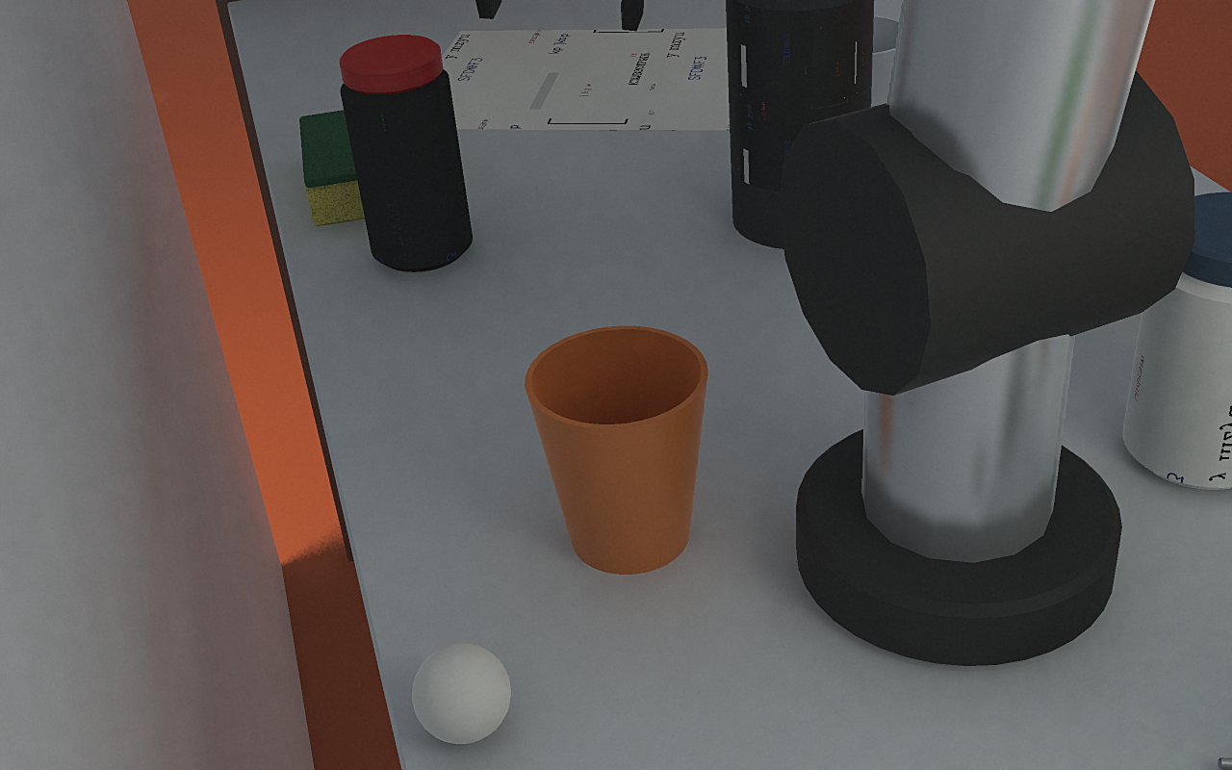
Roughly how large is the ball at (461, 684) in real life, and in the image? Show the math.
True size ≈ 3.9 cm
Edges: (461, 643), (461, 743)
Size in the image = 743 − 643 = 100 px
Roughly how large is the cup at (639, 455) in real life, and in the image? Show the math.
True size ≈ 11.3 cm
Edges: (601, 328), (671, 561)
Size in the image = √((671 − 601)² + (561 − 328)²) = 243 px
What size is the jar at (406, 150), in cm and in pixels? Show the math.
True size ≈ 14.5 cm
Edges: (385, 36), (429, 269)
Size in the image = √((429 − 385)² + (269 − 36)²) = 237 px
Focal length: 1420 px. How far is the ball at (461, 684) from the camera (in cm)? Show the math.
Depth = focal length × true size / size in the image = 1420 × 3.9 / 100 = 55.4 cm
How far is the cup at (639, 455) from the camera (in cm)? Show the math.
Depth = focal length × true size / size in the image = 1420 × 11.3 / 243 = 66.0 cm
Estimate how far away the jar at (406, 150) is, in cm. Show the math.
Depth = focal length × true size / size in the image = 1420 × 14.5 / 237 = 86.9 cm
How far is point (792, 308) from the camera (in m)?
0.84
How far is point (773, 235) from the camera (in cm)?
89.6
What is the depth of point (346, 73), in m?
0.84
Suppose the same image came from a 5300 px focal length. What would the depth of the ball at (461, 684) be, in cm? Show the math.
Depth = focal length × true size / size in the image = 5300 × 3.9 / 100 = 206.7 cm
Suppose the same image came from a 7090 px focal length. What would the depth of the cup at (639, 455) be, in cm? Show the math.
Depth = focal length × true size / size in the image = 7090 × 11.3 / 243 = 329.7 cm
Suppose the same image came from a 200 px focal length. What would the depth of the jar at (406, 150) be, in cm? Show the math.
Depth = focal length × true size / size in the image = 200 × 14.5 / 237 = 12.2 cm
